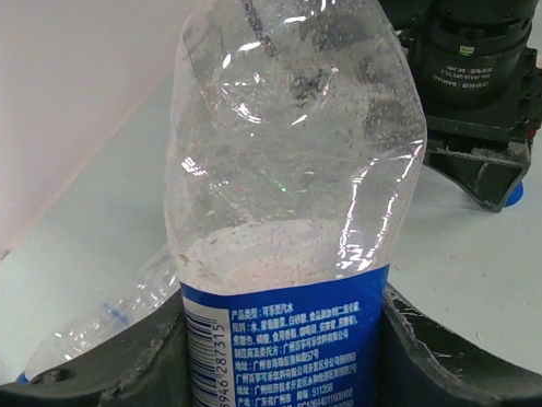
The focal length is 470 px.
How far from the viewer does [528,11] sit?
22.0 centimetres

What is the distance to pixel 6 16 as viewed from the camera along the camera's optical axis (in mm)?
582

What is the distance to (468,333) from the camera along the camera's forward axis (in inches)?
11.67

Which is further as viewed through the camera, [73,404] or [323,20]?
[323,20]

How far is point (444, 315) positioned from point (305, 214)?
24.8 cm

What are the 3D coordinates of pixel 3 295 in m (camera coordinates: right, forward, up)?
(-0.313, 0.563, -0.109)

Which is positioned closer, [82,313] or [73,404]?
[73,404]

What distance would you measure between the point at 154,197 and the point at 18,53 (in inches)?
10.02

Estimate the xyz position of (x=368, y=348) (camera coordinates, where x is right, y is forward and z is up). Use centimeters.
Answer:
(2.0, 9.1, -2.9)

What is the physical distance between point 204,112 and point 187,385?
60 mm

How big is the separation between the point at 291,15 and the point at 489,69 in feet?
0.584

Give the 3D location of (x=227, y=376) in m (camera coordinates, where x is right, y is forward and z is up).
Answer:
(-0.009, 0.093, -0.035)

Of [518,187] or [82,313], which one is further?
[82,313]

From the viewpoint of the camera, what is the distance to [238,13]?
0.107 metres

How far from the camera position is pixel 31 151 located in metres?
0.636

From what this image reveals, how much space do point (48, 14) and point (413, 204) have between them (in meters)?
0.516

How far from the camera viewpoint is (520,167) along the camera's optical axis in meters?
0.279

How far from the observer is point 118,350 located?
0.279ft

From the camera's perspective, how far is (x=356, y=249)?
3.95 inches

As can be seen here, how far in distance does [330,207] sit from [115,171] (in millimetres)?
563

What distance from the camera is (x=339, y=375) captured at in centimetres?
9.8

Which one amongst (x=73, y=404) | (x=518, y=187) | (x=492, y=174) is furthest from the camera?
(x=518, y=187)

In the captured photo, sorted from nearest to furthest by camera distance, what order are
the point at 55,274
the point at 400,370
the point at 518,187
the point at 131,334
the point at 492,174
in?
1. the point at 400,370
2. the point at 131,334
3. the point at 492,174
4. the point at 518,187
5. the point at 55,274
